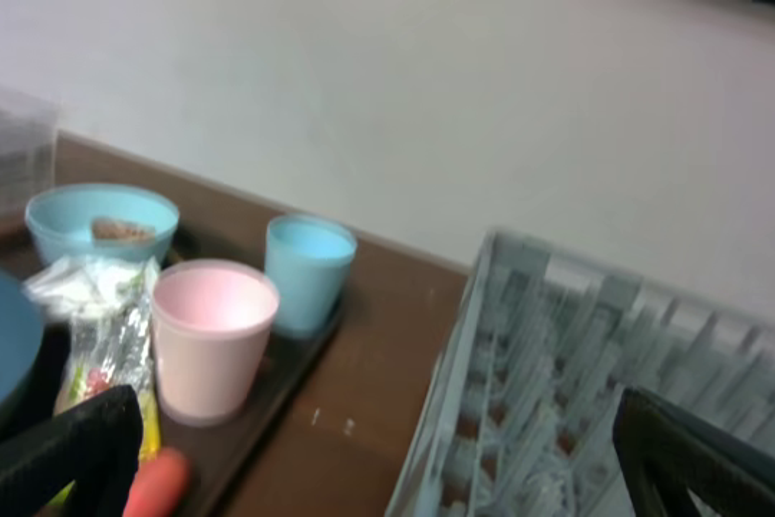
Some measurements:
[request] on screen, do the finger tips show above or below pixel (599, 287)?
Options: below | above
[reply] below
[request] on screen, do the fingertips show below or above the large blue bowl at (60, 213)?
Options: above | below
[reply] below
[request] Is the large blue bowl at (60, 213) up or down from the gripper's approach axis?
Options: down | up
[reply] down
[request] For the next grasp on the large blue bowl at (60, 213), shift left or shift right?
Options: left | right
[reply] left
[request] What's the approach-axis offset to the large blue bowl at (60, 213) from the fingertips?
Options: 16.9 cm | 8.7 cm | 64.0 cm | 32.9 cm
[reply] 32.9 cm
